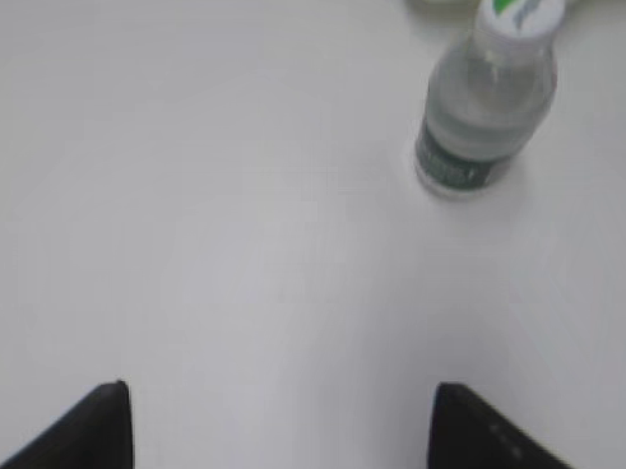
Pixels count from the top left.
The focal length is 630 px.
Prompt: Check whether the bottle at (491, 86) lies right of the TCP. Answer yes or no.
Response: yes

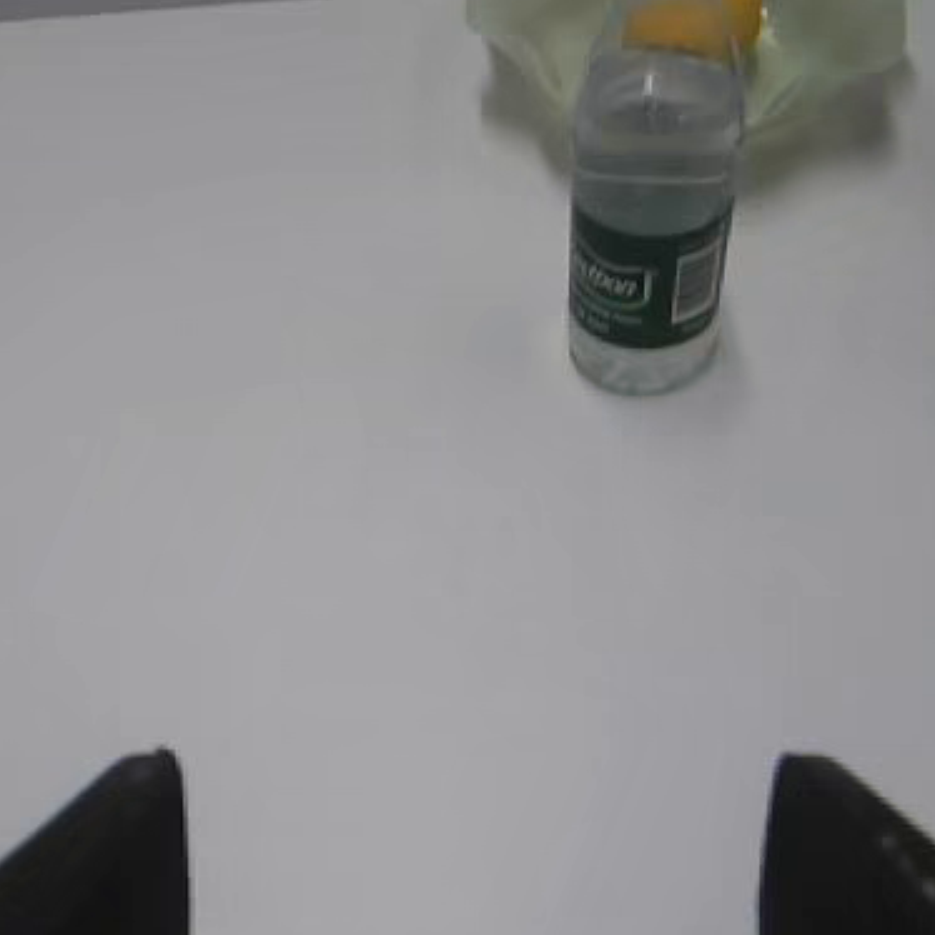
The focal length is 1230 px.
Prompt: Check whether the bottle lies right of the TCP. Answer yes or no.
Response: yes

